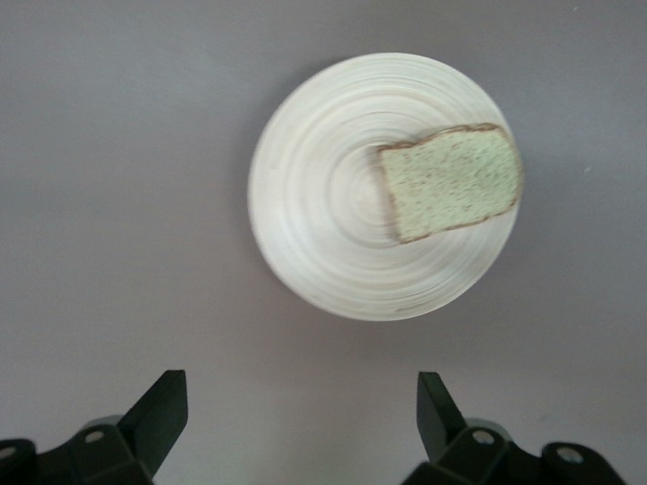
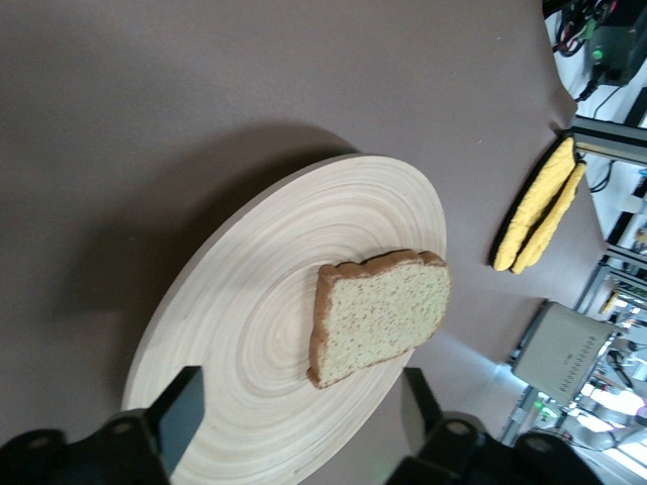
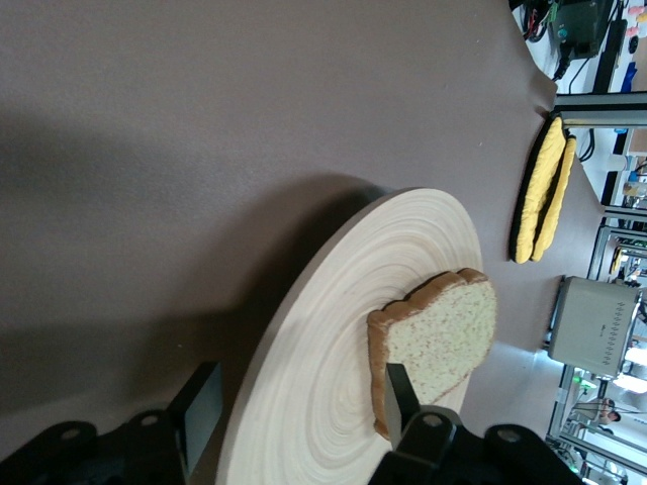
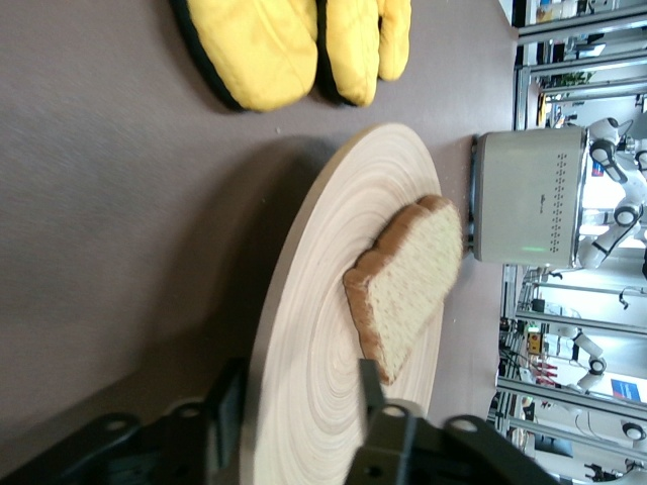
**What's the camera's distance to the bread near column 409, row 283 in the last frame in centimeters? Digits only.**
29.7

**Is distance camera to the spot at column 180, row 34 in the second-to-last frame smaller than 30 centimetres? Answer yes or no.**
Yes.

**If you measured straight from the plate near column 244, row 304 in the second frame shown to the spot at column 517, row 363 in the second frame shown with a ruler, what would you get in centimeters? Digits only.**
111.9

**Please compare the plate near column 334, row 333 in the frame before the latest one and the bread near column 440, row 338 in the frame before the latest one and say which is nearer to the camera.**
plate

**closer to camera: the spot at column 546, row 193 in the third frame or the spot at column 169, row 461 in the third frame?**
spot at column 169, row 461 in the third frame

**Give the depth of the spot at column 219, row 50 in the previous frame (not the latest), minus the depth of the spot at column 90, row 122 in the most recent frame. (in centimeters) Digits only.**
4.1

